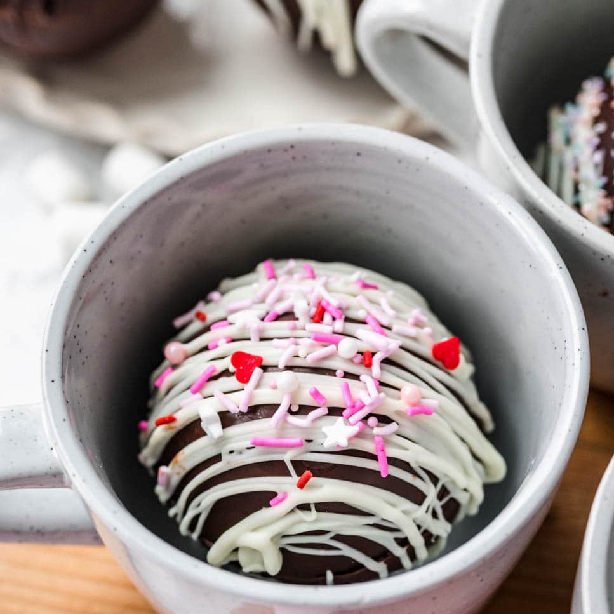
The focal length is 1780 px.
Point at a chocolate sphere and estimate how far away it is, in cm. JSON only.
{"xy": [319, 428], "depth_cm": 32.1}
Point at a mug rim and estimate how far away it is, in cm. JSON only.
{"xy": [279, 589], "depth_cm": 28.3}
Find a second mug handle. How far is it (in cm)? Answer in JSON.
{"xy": [423, 43], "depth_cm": 37.1}
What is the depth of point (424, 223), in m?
0.341
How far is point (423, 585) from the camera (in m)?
0.284
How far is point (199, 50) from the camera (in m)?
0.460
